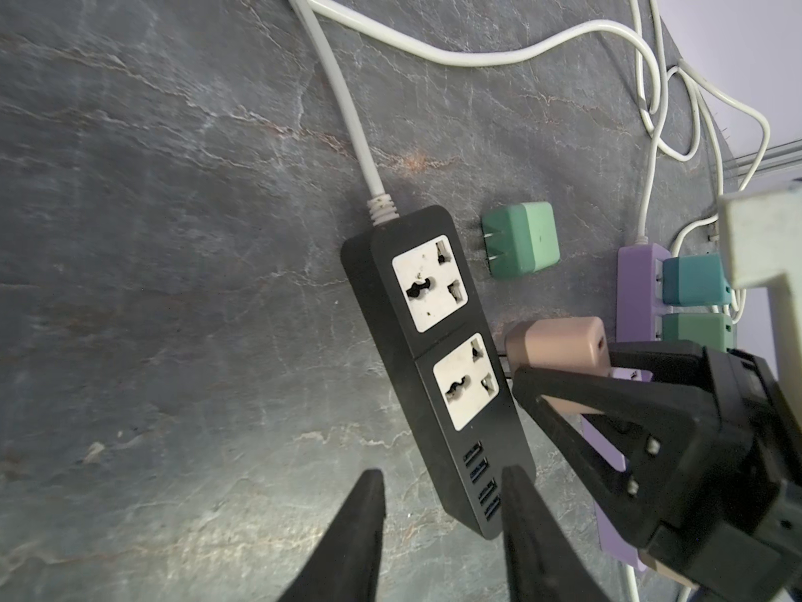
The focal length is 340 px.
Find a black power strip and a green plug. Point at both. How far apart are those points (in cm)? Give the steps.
Black power strip: at (405, 264), depth ~ 15.1 cm
Green plug: at (519, 227), depth ~ 20.5 cm
Gap across the image ~ 6.8 cm
Depth gap = 20.5 - 15.1 = 5.4 cm
Distance = sqrt(gap across the image**2 + depth gap**2) = sqrt(6.8**2 + 5.4**2) = 8.7 cm
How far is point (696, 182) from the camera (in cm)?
49.5
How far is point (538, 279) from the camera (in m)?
0.258
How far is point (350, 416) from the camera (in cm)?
16.4
